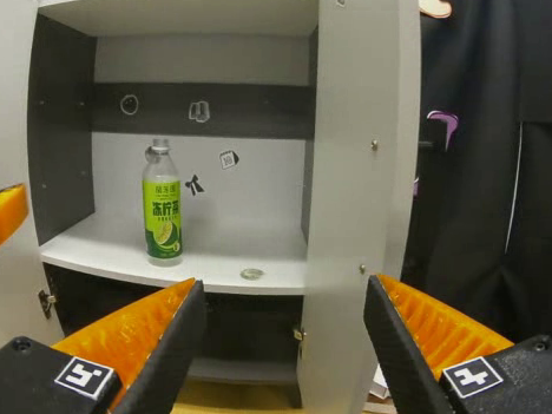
Question: In this picture, how far from the camera is the bottle at pixel x=163, y=201? Reply in plain English.
Answer: It's 51.1 centimeters away.

Question: Estimate depth: the surface at x=510, y=112. Reply in plain English.
Answer: Close to 101.1 centimeters.

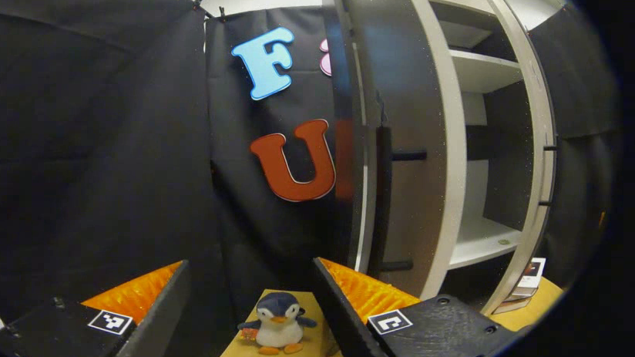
Question: In this picture, how far from the camera is the toy penguin at pixel x=275, y=333? Reply in plain English.
Answer: It's 53.7 centimeters away.

Question: Estimate depth: the surface at x=360, y=118. Reply in plain English.
Answer: Close to 35.9 centimeters.

